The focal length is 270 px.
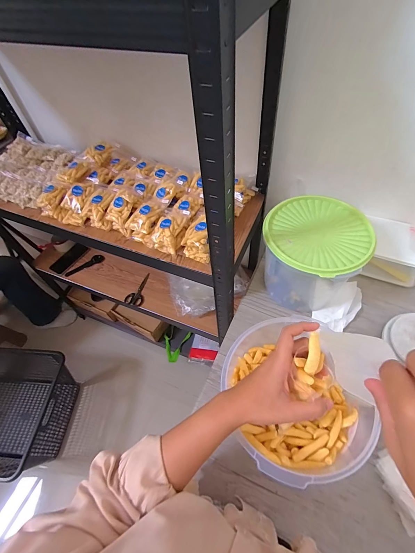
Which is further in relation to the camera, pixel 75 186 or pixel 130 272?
pixel 130 272

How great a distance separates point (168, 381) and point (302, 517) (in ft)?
2.970

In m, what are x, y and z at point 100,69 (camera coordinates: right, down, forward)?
(-0.349, -0.678, 0.883)

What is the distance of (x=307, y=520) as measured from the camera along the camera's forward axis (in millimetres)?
431

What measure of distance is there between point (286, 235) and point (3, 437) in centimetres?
163.8

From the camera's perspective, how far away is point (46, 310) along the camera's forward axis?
1492 millimetres

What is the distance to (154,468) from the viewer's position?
29.2 cm

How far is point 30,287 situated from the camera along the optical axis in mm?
1369

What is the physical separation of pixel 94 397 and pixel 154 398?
14.19 inches

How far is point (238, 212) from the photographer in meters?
0.701

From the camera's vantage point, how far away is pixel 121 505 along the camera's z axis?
27.6cm

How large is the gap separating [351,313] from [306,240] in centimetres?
22.3

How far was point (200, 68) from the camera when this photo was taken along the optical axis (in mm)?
283

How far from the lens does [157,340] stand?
4.309ft

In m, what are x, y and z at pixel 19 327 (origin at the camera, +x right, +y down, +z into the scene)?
(-1.090, 0.293, 1.565)

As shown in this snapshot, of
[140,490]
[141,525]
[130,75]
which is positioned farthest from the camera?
[130,75]

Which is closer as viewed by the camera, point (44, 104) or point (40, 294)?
point (44, 104)

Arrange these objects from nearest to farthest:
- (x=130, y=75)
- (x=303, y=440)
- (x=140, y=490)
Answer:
(x=140, y=490) → (x=303, y=440) → (x=130, y=75)

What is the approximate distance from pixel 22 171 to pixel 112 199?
1.360 feet

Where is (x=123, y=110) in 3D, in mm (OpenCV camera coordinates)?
(-293, -584, 947)

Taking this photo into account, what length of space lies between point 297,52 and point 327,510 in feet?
2.622

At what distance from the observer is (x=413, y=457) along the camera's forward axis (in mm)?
140

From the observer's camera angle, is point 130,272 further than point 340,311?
Yes
